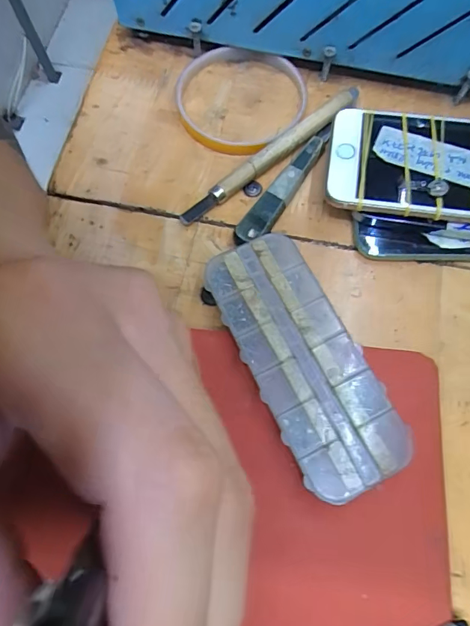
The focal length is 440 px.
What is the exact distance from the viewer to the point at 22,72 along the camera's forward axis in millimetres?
1327

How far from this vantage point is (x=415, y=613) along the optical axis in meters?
0.18

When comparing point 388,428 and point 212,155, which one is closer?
point 388,428

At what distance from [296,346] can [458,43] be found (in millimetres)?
197

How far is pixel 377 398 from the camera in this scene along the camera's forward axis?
0.20 m

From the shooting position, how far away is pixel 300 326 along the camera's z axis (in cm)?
20.9

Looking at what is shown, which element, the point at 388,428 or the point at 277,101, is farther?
the point at 277,101

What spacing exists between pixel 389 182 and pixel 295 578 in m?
0.19

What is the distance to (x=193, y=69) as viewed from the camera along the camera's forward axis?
11.05 inches

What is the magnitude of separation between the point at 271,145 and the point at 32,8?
1.74m

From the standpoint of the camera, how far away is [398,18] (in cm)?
23.4

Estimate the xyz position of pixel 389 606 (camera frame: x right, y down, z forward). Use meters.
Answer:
(0.063, 0.119, 0.181)

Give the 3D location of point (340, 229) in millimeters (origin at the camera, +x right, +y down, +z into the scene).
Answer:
(60, -48, 246)

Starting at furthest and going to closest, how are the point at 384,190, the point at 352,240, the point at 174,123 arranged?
the point at 174,123
the point at 352,240
the point at 384,190

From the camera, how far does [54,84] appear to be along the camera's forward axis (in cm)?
134.5

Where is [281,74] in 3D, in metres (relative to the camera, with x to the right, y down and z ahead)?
(0.031, -0.156, 0.281)

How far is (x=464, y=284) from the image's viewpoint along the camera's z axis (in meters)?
0.23

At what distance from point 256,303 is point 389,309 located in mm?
74

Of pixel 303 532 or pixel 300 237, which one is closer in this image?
pixel 303 532

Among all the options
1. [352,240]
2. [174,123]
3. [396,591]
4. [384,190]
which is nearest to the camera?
[396,591]

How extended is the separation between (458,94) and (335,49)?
83 mm

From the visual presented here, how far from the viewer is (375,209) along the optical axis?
0.23 m

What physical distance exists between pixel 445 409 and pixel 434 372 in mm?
19
